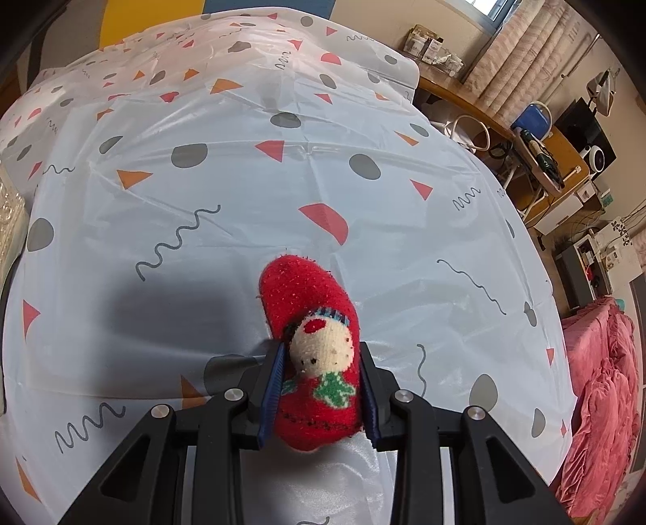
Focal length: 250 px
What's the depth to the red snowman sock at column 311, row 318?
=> approximately 105 mm
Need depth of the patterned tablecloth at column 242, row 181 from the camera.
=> approximately 164 mm
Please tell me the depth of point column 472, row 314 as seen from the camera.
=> approximately 169 mm
